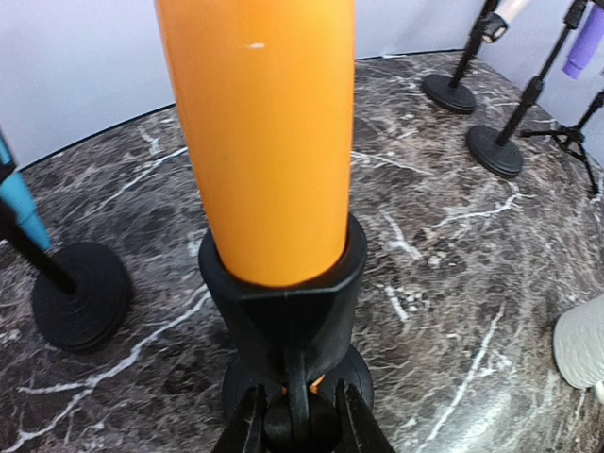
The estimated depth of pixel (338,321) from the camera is 7.7 centimetres.
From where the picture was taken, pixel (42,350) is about 22.9 centimetres away.
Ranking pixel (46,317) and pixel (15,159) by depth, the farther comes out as pixel (15,159).
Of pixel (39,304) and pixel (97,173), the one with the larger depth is pixel (97,173).
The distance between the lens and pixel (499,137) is 41.9 centimetres.
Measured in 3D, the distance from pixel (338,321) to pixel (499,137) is 48.8 centimetres.
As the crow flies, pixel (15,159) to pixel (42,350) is 30.0 centimetres.
